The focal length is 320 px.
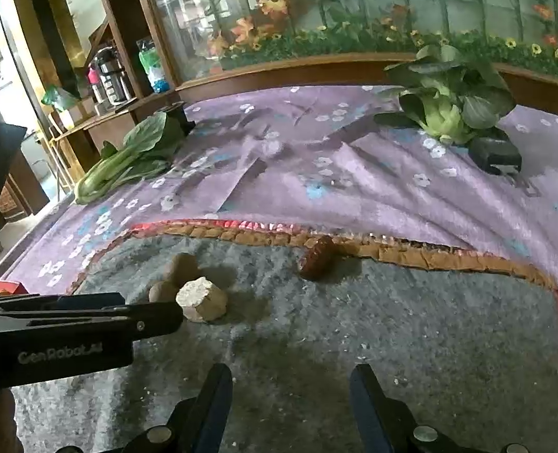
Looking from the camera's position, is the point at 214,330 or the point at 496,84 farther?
the point at 496,84

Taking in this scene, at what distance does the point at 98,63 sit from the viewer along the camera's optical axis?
1543 mm

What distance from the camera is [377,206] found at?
0.819 feet

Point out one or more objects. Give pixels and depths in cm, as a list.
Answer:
- date [317,255]: 20.2 cm
- brown fruits [174,277]: 21.1 cm

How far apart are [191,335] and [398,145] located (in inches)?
11.75

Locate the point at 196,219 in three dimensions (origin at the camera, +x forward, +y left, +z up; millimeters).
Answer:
(285, 75, 8)

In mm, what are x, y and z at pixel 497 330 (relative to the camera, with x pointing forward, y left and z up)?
(141, -122, -52)

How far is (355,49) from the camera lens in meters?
1.116

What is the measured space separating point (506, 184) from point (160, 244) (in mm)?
329

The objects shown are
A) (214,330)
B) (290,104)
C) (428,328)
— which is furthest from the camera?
(290,104)

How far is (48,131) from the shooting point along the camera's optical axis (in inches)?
66.97

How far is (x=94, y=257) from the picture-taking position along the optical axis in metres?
0.286

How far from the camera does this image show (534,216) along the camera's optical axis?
0.700 ft

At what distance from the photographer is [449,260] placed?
7.14 inches

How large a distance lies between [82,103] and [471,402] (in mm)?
2289

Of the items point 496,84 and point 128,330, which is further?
point 496,84

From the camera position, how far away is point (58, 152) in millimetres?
1819
